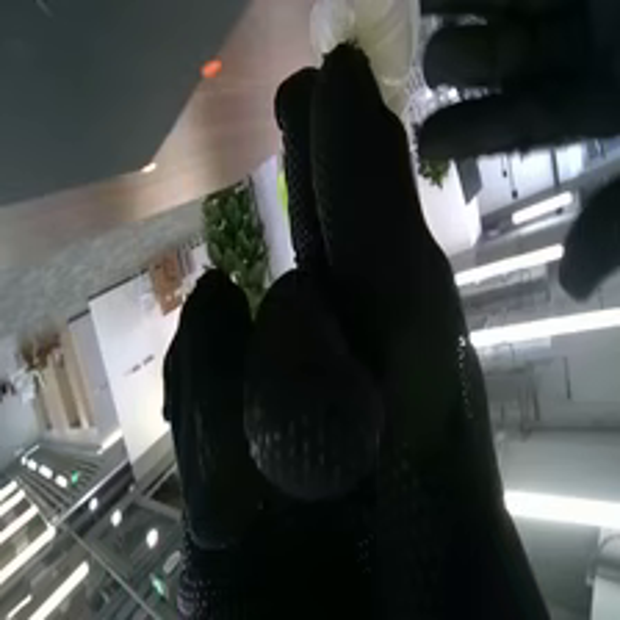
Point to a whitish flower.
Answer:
(363,23)

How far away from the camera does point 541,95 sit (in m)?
0.189
